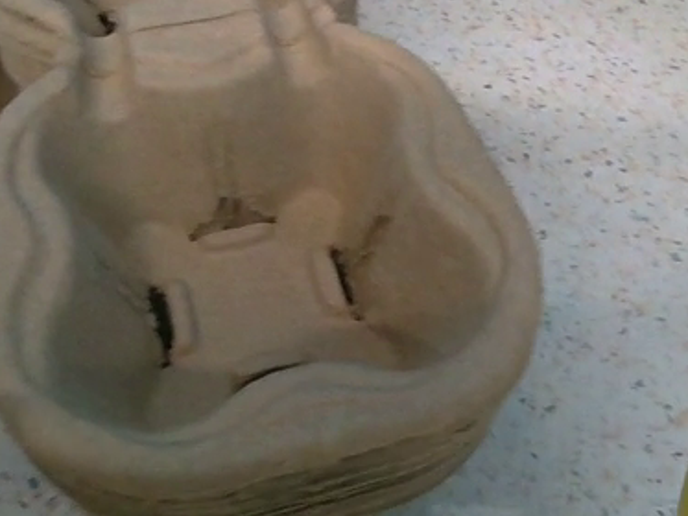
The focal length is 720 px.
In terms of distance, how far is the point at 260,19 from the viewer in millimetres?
170

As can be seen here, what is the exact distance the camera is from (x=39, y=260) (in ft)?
0.428

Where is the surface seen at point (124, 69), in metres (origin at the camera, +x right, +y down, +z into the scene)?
(-0.050, -0.043, 0.161)

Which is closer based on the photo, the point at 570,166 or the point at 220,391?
the point at 220,391

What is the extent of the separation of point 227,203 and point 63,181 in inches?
1.73

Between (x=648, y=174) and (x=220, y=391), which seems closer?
(x=220, y=391)

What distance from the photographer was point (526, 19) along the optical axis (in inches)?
12.98

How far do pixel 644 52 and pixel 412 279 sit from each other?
0.224 metres

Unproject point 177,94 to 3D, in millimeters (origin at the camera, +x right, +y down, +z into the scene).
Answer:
(-38, -37, 161)

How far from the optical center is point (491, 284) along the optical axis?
0.134 metres

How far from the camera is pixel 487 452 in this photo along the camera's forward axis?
209 millimetres

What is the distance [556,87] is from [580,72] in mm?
16

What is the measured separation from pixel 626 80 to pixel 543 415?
164 millimetres

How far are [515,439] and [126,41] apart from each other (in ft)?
0.494

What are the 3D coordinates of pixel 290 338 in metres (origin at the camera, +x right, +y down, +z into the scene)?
(-0.013, 0.018, 0.169)

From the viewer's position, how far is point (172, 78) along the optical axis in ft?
0.527

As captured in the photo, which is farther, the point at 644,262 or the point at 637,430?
the point at 644,262

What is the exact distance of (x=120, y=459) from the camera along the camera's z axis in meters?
0.111

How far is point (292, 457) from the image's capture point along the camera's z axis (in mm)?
114

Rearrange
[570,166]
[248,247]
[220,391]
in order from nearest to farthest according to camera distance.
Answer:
[220,391] → [248,247] → [570,166]

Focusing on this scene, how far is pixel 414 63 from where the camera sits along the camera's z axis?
16.2cm

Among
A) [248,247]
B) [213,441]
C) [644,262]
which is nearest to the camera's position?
[213,441]

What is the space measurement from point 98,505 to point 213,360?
0.162ft
